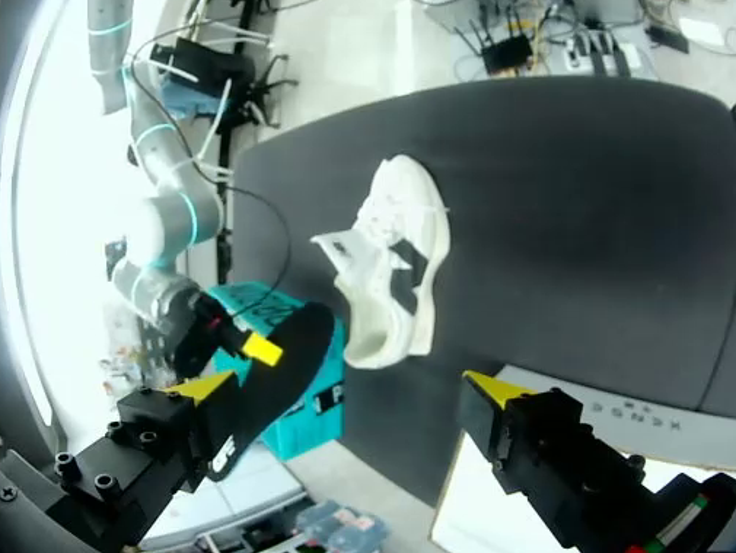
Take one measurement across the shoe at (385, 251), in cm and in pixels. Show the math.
Physical size ≈ 23.9 cm
Opposite edges: (369, 192), (415, 355)
Apparent size = √((415 − 369)² + (355 − 192)²) = 169 px
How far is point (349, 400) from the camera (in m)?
0.588
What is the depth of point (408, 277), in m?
0.384
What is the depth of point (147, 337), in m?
2.362
